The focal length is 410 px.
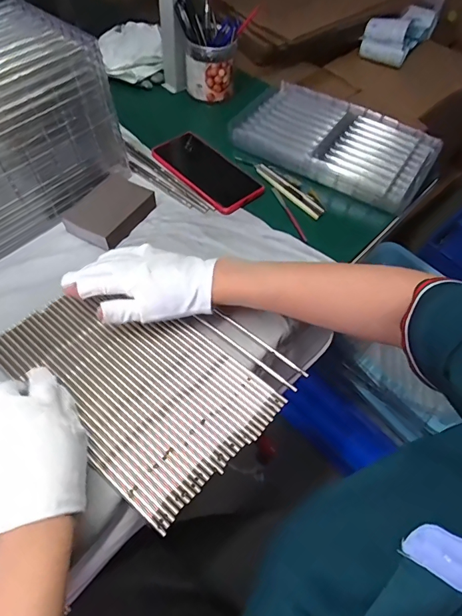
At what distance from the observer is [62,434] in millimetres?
323

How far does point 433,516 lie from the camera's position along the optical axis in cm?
21.7

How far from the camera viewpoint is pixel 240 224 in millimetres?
521

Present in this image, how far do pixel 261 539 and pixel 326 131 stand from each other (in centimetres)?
56.2

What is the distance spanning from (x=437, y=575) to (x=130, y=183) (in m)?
0.50

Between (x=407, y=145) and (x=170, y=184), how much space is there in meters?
0.36

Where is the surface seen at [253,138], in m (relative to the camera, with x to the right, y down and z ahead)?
(0.034, -0.252, 0.609)

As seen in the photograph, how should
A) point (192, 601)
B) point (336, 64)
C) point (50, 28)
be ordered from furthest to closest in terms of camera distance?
point (336, 64) > point (50, 28) > point (192, 601)

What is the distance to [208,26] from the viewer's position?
637 mm

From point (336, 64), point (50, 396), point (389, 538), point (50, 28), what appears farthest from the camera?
point (336, 64)

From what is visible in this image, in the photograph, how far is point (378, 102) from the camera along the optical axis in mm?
1115

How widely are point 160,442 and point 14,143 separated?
0.33 metres

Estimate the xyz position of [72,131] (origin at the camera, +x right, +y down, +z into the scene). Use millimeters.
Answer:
(-177, -198, 462)

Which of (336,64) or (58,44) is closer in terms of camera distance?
(58,44)

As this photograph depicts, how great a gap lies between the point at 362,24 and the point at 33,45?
829 millimetres

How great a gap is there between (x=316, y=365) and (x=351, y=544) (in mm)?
595

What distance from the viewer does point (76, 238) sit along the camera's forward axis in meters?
0.50

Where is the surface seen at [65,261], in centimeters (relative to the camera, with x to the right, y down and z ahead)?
(-19.3, -5.4, 48.1)

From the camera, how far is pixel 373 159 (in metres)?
0.59

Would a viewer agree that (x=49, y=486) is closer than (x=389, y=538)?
No

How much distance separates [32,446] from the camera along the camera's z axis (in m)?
0.31

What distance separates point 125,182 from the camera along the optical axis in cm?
53.9
